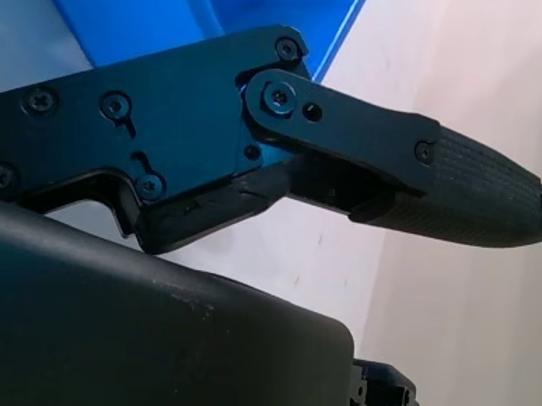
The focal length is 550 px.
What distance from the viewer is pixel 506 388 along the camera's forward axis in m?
0.422

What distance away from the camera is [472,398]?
0.428m

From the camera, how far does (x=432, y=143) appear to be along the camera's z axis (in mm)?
86

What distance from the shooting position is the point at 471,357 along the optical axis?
43.8cm

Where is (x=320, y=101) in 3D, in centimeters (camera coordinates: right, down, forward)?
(0.7, -1.5, 8.0)

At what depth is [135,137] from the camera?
0.074m

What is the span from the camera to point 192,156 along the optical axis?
0.076m

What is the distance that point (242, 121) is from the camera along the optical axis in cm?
7.8

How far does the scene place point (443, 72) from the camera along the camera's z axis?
536 millimetres

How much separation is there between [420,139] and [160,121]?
0.130 ft

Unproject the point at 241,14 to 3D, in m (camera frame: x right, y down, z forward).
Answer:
(-0.015, -0.098, 0.285)

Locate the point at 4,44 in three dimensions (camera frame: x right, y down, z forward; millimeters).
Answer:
(-89, -53, 189)

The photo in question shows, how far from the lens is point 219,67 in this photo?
0.079 metres
